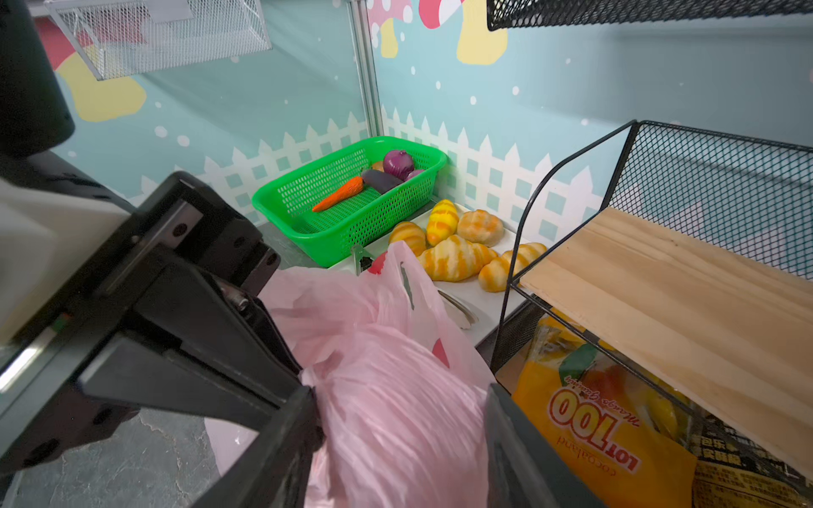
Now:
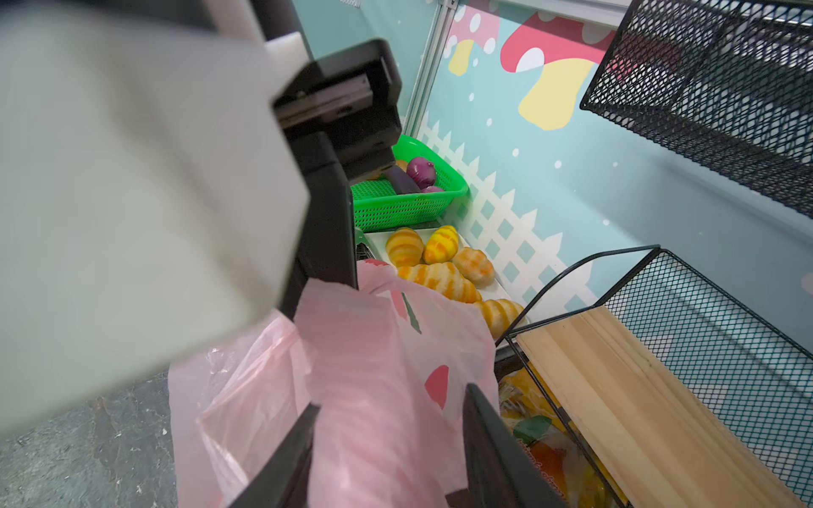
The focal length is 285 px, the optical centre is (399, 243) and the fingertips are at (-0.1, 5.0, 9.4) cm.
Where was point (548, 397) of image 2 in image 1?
[571, 326]
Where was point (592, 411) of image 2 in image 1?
[618, 320]
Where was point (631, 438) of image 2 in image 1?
[672, 331]
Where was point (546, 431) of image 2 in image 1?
[593, 358]
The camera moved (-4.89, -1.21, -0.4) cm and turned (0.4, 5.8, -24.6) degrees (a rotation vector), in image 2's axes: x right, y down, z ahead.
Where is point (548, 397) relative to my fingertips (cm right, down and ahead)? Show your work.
Match in image 1: (571, 326)
Lens distortion: small
Corrected for the turn = (571, 326) rotated by (-0.4, -5.8, 24.6) degrees = (488, 380)
Shift in x = 488 - 548 = -60 px
Pixels from centre = 488 - 399 = 89 px
Depth = (focal length * move right - pixels from centre * move ahead) / shift = (285 * (-4.89) - 89 * (-0.4)) / (-60) = (-1393.65 - (-35.6)) / (-60) = -1358.05 / (-60) = 22.6 cm
Right of the camera ~ 11.9 cm
Down from the camera ~ 11.6 cm
From the fingertips = (right, down, depth) - fingertips = (11.9, 11.6, 22.6) - (-0.1, 5.0, 9.4) = (12.0, 6.6, 13.2) cm
If I closed now, would that point be between the fingertips? no
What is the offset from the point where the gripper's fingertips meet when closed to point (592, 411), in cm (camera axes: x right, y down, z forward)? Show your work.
Match in image 1: (618, 320)
Lens distortion: small
Corrected for the turn = (618, 320) rotated by (-0.4, -5.8, 24.6) degrees = (529, 391)
Shift in x = 529 - 592 = -63 px
Pixels from centre = 529 - 399 = 130 px
Depth = (focal length * move right - pixels from centre * move ahead) / shift = (285 * (-4.89) - 130 * (-0.4)) / (-63) = (-1393.65 - (-52)) / (-63) = -1341.65 / (-63) = 21.3 cm
Right of the camera ~ 14.4 cm
Down from the camera ~ 11.8 cm
From the fingertips = (right, down, depth) - fingertips = (14.4, 11.8, 21.3) - (-0.1, 5.0, 9.4) = (14.5, 6.8, 11.9) cm
If I closed now, would that point be between the fingertips? no
